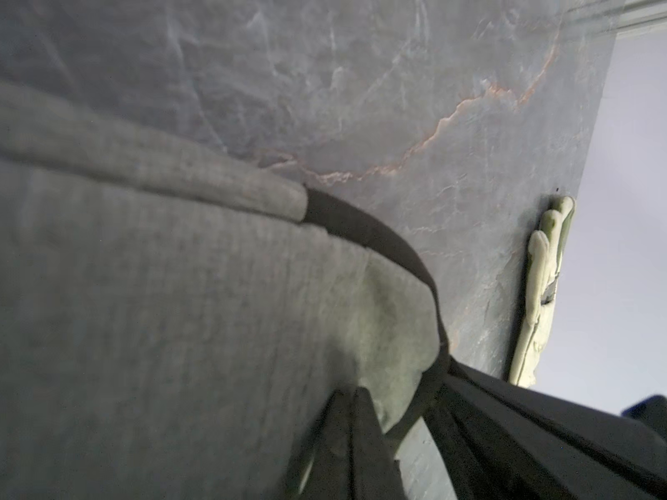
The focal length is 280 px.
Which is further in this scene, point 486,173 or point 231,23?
point 486,173

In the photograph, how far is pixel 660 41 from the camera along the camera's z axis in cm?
30.5

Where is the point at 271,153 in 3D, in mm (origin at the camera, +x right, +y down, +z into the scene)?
(-17, -24, 76)

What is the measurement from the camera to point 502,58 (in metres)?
0.144

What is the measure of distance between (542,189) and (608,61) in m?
0.212

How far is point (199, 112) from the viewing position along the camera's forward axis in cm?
6.3

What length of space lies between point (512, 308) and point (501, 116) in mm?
178

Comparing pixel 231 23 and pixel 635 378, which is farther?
pixel 635 378

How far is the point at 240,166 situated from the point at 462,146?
4.52 inches

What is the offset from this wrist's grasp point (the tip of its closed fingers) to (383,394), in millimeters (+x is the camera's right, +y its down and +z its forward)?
(17, 3, 12)

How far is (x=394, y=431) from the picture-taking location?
11.5cm

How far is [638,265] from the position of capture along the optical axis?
0.349 metres

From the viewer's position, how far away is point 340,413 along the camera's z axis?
81mm

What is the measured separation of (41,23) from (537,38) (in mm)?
230

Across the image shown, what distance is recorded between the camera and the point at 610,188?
353 millimetres

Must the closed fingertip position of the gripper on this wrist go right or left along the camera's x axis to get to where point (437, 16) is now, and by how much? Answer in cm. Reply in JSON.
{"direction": "right", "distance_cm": 3.7}

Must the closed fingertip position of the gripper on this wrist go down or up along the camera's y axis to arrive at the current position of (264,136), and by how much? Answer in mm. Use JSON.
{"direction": "up", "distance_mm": 77}

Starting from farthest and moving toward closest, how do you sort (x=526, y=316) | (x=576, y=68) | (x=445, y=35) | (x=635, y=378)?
1. (x=635, y=378)
2. (x=526, y=316)
3. (x=576, y=68)
4. (x=445, y=35)

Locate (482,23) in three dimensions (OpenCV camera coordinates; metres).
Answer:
(0.069, -0.098, 0.126)

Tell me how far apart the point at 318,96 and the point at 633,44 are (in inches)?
18.53

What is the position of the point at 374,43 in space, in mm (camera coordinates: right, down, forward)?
(14, -62, 89)

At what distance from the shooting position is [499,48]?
141mm

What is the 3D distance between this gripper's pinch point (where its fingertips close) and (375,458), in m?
0.031

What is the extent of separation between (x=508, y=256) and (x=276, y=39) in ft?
0.741

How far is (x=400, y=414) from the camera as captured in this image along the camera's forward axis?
0.373 ft

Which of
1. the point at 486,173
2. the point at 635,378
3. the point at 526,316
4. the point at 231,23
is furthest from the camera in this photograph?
the point at 635,378

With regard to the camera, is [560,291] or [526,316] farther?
[560,291]
